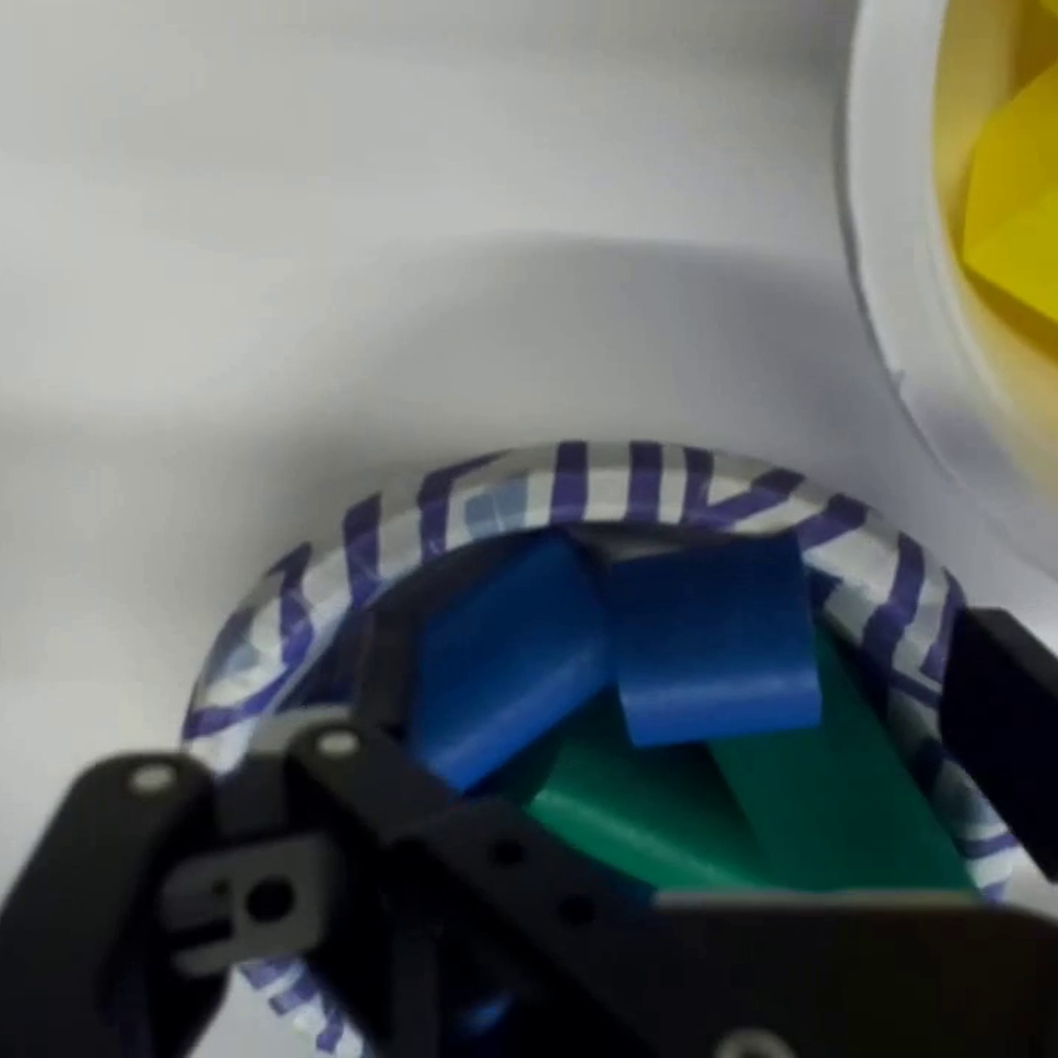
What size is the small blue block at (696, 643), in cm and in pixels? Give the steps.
Physical size ≈ 3.0 cm
Edges: (614, 655), (813, 627)
Size in pixels = sqrt((813 - 614)^2 + (655 - 627)^2) = 201 px
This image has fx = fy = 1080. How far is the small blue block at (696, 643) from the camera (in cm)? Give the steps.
Depth = focal length * physical size / size in pixels = 1080 * 3.0 / 201 = 16.1 cm
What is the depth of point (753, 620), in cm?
16.0
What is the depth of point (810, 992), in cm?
8.4
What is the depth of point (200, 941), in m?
0.11
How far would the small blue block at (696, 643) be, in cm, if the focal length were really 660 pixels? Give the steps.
Depth = focal length * physical size / size in pixels = 660 * 3.0 / 201 = 9.9 cm
